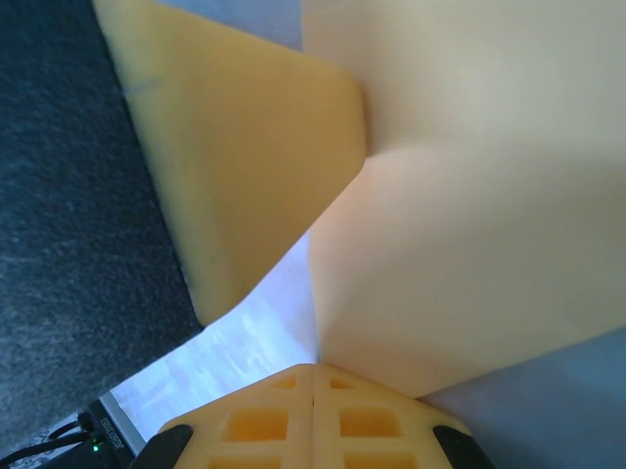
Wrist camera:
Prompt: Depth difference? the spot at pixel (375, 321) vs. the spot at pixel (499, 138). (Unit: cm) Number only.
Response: 2.5

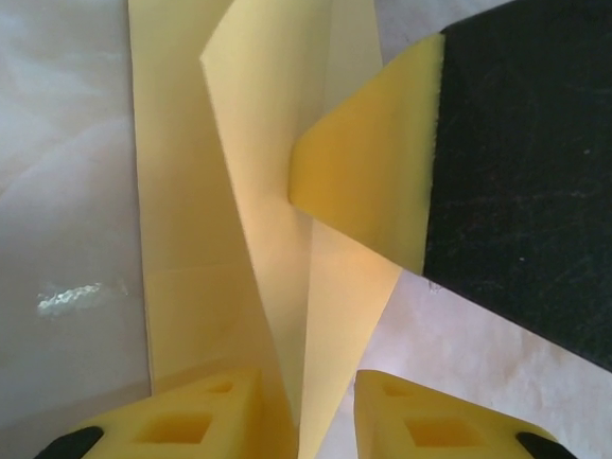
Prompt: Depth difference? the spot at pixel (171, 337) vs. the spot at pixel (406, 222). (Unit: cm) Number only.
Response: 3.6

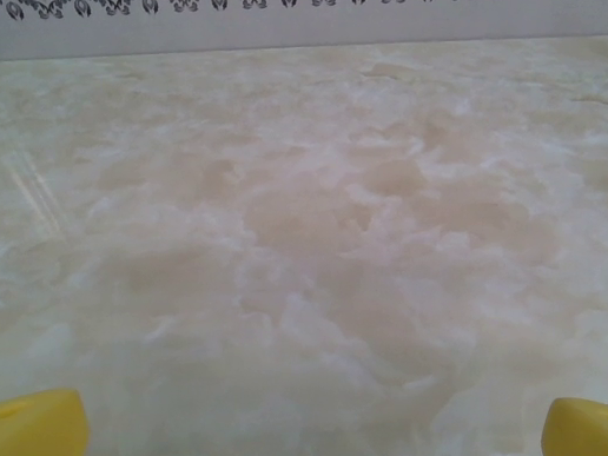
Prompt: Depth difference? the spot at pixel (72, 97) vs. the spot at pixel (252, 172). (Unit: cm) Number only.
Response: 8.8

